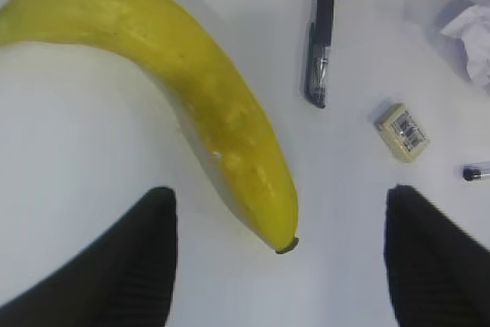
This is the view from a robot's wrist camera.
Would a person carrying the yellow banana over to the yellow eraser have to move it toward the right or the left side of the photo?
right
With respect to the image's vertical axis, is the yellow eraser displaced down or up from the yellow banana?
down
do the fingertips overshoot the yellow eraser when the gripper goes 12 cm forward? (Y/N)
N
